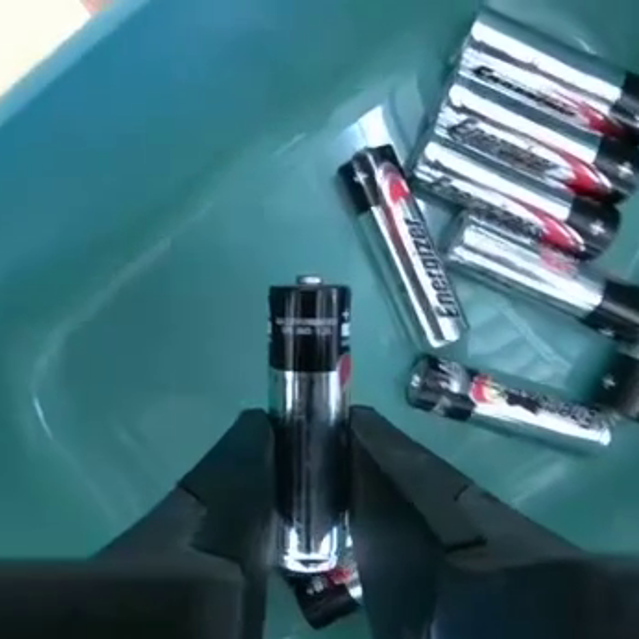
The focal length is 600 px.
### Suppose a robot labels objects in order along a horizontal pass, and the silver-and-black battery seen at (305, 303) gets an earlier label than the silvery battery seen at (527, 65). Did it start at the left or right?
Left.

### Should a gripper that must stay clear of the silvery battery seen at (527, 65) avoid moving left from the silver-and-black battery seen at (305, 303), as seen by the camera?
No.

### Which of the silver-and-black battery seen at (305, 303) or the silvery battery seen at (527, 65) would a ball rolled straight from the camera at constant speed take longer to hit, if aimed at each in turn?
The silvery battery.

